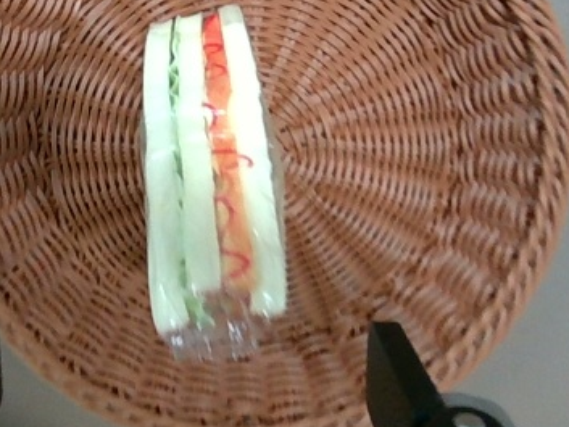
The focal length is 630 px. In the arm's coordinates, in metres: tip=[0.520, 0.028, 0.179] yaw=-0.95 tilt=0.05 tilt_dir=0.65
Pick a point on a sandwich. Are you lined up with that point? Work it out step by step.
Sandwich: at (211, 179)
Spot straight below the gripper: (200, 259)
Gap right in the picture ≈ 0.004 m
Gap up in the picture ≈ 0.024 m
Picture right, in the arm's axes = (cos(yaw), sin(yaw)) = (cos(-0.95), sin(-0.95)) = (0.582, -0.813)
Picture up, in the arm's axes = (-sin(yaw), cos(yaw)) = (0.813, 0.582)
Move = gap right · picture right + gap up · picture up = 0.004 · (0.582, -0.813) + 0.024 · (0.813, 0.582) = (0.022, 0.011) m
New position = tip + move = (0.520, 0.028) + (0.022, 0.011) = (0.542, 0.039) m
Length of the move = √(0.022² + 0.011²) = 0.025 m
Lined up (within 0.02 m)? 0.025 ≥ 0.02, so no
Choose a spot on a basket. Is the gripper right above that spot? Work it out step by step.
Basket: at (424, 26)
Spot straight below the gripper: (200, 259)
Gap right in the picture ≈ 0.110 m
Gap up in the picture ≈ 0.086 m
Picture right, in the arm's axes = (cos(yaw), sin(yaw)) = (cos(-0.95), sin(-0.95)) = (0.582, -0.813)
Picture up, in the arm's axes = (-sin(yaw), cos(yaw)) = (0.813, 0.582)
Move = gap right · picture right + gap up · picture up = 0.110 · (0.582, -0.813) + 0.086 · (0.813, 0.582) = (0.134, -0.039) m
New position = tip + move = (0.520, 0.028) + (0.134, -0.039) = (0.654, -0.011) m
Length of the move = √(0.134² + (-0.039)²) = 0.140 m
Lined up (within 0.02 m)? 0.140 ≥ 0.02, so no
